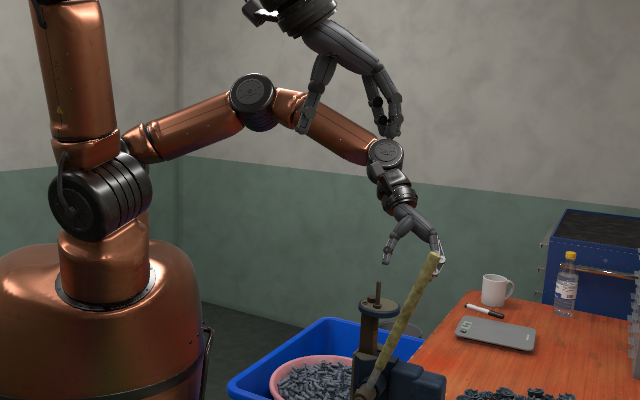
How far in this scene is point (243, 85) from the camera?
111.0 cm

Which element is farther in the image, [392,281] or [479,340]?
[392,281]

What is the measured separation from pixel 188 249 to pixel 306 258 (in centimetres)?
94.2

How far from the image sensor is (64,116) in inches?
29.39

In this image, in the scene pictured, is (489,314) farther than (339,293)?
No

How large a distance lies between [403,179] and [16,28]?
96.82 inches

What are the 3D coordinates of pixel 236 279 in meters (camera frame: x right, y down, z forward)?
(-0.554, 0.527, 3.684)

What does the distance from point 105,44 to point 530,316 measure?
1.586m

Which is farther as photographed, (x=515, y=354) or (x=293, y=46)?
(x=293, y=46)

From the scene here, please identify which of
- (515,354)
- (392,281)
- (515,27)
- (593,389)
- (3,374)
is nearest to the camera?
(3,374)

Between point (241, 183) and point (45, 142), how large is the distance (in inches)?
45.55

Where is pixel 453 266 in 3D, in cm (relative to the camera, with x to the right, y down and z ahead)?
(71.4, 35.6, 296.9)

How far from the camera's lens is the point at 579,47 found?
2.546 m

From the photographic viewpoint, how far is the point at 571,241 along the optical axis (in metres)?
1.987

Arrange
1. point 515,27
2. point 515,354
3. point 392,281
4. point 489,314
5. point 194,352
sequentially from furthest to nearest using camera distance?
point 392,281
point 515,27
point 489,314
point 515,354
point 194,352

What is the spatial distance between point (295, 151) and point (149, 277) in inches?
96.18

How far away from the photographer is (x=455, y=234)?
294.0cm

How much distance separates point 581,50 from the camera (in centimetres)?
254.4

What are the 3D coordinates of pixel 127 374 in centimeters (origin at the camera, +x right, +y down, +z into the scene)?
(-30.9, 28.0, 89.3)

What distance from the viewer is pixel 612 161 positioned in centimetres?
254.7

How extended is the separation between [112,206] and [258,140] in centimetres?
269.6

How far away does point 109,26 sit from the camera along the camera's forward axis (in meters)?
3.149

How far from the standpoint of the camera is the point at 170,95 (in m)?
3.642
